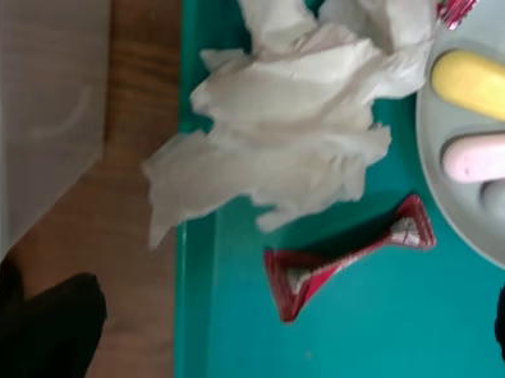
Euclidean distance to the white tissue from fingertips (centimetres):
6.2
